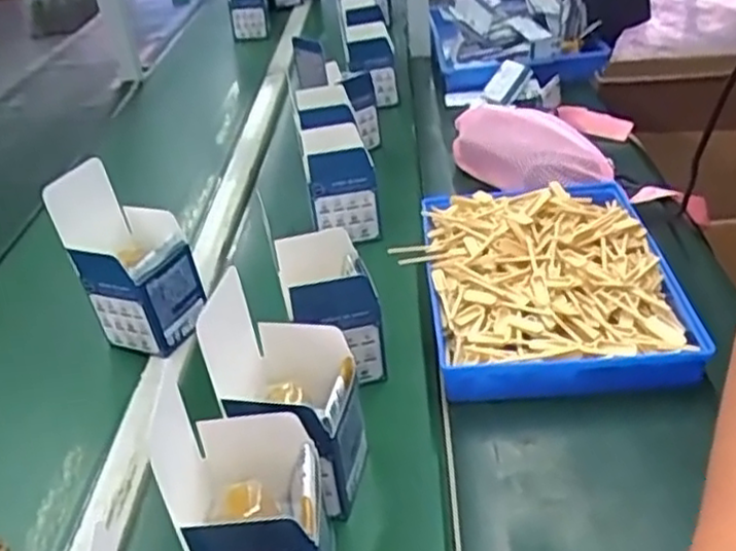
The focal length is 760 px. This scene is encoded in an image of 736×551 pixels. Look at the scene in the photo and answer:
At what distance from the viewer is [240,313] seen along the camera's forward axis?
0.587 metres

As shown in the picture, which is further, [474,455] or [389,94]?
[389,94]

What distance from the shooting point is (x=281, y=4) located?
1.980 m

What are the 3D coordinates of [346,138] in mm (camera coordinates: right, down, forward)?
(-27, -169, 931)

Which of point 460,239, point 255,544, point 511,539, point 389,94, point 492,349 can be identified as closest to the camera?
point 255,544

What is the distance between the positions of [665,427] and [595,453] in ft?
0.203

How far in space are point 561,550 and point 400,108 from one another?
91.3 centimetres

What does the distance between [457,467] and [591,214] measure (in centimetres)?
34.9

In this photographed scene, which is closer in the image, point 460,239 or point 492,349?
point 492,349

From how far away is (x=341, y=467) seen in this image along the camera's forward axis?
0.569m

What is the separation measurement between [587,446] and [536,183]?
37.4 centimetres

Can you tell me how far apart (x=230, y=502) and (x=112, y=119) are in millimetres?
1205

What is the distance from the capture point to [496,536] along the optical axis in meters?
0.551

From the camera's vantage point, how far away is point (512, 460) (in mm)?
612

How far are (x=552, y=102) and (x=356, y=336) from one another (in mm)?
649

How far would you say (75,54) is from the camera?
5.551 feet

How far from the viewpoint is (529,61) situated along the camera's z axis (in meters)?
1.269

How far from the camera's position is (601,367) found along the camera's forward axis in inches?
25.31

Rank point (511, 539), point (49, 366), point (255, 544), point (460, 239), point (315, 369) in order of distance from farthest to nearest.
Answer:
point (49, 366)
point (460, 239)
point (315, 369)
point (511, 539)
point (255, 544)

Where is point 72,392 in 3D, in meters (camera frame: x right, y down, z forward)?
(-0.432, 0.171, 1.107)

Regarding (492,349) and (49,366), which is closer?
(492,349)

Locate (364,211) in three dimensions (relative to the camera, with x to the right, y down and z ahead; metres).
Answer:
(-0.004, -0.077, 0.906)

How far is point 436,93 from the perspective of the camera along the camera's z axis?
132.2 centimetres
